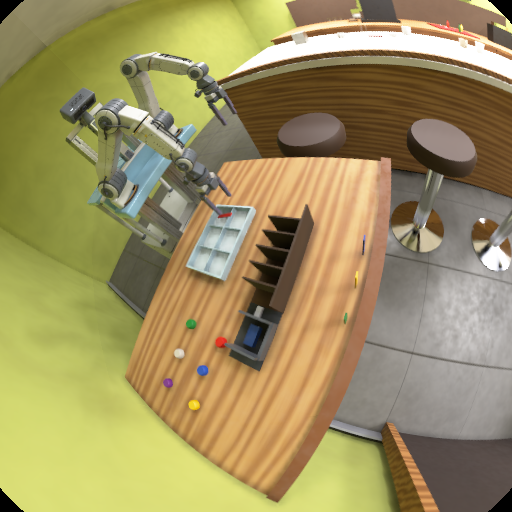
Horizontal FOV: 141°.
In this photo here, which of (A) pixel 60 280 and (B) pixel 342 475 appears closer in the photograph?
(B) pixel 342 475

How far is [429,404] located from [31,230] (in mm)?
4108

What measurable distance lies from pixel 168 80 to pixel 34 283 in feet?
12.077

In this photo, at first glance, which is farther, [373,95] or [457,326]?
[373,95]

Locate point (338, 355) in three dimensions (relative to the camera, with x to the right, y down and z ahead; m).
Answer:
(0.209, 0.252, 0.459)

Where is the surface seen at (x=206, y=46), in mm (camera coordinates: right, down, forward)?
(-1069, -4523, 2769)

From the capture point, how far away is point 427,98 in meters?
0.711

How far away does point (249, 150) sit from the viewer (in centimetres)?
240.6

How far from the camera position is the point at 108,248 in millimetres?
2558

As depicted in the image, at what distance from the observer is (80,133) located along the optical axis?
173.8 cm

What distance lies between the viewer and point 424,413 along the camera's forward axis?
68.8 centimetres

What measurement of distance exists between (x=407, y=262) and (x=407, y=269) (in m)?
0.050

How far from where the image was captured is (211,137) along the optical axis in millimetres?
3100

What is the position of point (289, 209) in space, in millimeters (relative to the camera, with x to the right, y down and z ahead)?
(119, -165, 718)

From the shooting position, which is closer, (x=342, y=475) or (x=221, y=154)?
(x=342, y=475)

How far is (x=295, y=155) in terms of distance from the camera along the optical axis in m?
0.929

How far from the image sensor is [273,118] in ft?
4.821

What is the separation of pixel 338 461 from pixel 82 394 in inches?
42.12

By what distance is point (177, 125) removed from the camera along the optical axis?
9.935 ft

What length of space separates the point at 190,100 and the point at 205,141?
106.9cm

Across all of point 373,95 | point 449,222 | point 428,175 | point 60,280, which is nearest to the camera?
point 428,175

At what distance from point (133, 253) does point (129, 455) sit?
8.918 ft

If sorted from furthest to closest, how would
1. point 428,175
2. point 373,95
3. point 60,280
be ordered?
point 60,280 > point 373,95 > point 428,175
